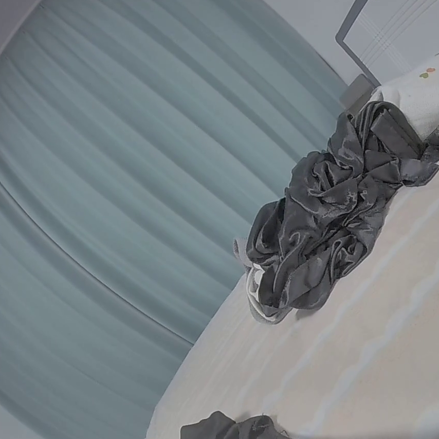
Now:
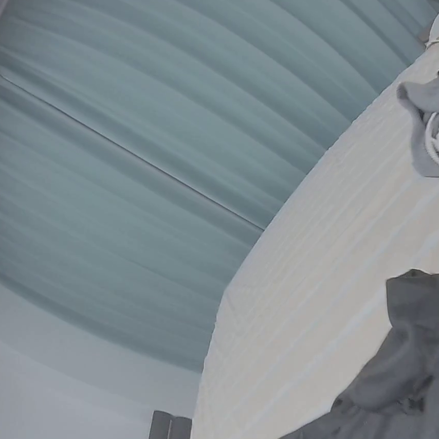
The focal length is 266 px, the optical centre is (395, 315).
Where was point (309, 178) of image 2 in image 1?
[226, 300]
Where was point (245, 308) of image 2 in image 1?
[158, 429]
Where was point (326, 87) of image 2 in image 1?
[250, 211]
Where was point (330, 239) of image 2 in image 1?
[208, 374]
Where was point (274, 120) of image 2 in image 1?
[204, 241]
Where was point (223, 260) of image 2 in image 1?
[157, 373]
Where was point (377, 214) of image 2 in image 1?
[232, 355]
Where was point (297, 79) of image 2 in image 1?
[224, 204]
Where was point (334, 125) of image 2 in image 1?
hidden
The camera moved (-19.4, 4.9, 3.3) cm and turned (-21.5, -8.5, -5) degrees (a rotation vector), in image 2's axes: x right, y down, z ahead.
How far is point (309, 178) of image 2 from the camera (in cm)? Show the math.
Match in image 1: (226, 300)
Lens distortion: too large to triangulate
Depth ≈ 97.3 cm
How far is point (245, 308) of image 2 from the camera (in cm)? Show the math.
Match in image 1: (158, 429)
Lens distortion: too large to triangulate
Depth ≈ 81.3 cm
